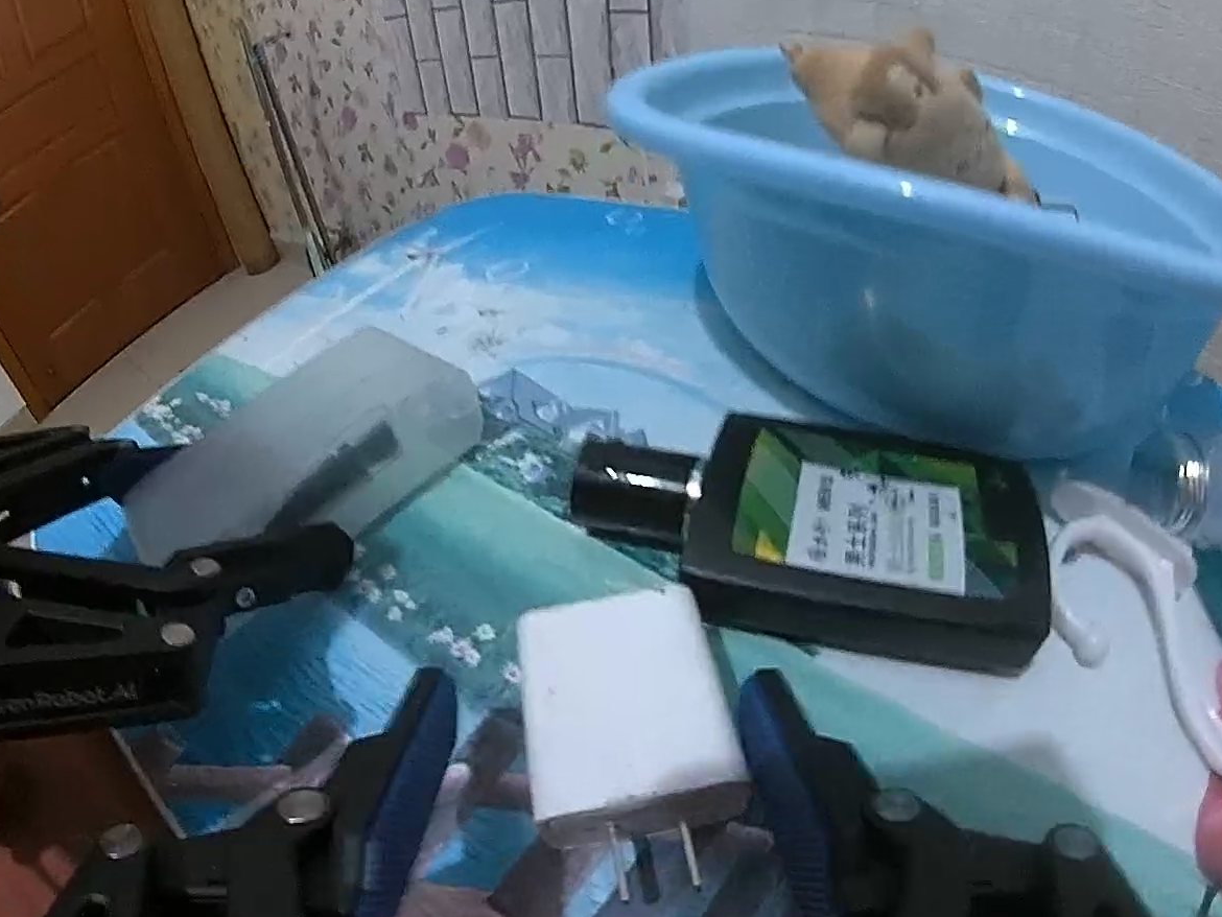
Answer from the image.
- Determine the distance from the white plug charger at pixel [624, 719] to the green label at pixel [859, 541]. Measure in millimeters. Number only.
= 66
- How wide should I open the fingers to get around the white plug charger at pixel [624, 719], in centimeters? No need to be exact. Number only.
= 4
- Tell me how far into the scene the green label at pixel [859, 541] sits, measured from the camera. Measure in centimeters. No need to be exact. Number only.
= 13
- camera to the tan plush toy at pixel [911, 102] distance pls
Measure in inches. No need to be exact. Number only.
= 5
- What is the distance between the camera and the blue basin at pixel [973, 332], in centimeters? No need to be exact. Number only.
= 13
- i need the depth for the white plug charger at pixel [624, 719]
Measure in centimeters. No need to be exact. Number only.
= 11
